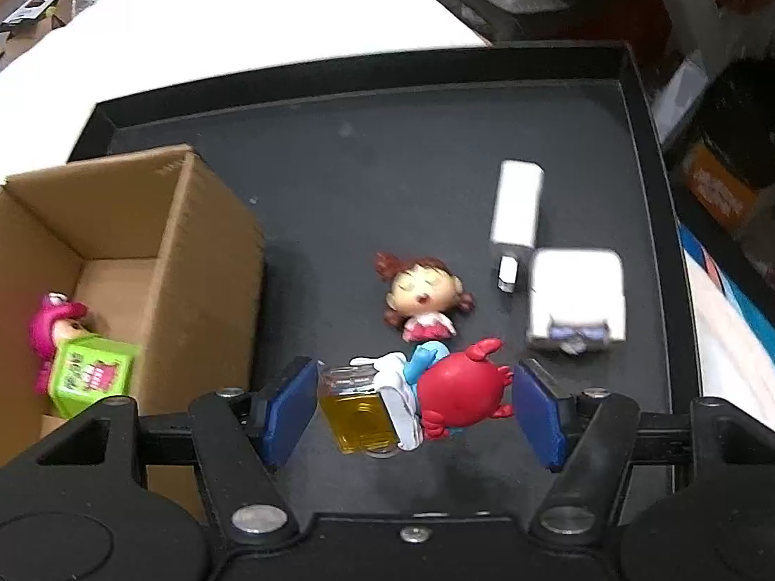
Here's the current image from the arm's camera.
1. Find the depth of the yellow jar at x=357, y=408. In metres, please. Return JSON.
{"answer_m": 0.131}
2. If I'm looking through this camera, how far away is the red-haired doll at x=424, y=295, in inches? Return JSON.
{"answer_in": 9.4}
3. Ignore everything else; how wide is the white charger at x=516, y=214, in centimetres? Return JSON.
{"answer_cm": 2.1}
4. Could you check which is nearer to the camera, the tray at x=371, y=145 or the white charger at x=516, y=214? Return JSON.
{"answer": "white charger"}
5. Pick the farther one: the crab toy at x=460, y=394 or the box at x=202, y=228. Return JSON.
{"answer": "box"}
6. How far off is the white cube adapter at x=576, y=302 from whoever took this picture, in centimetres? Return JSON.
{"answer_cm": 21.3}
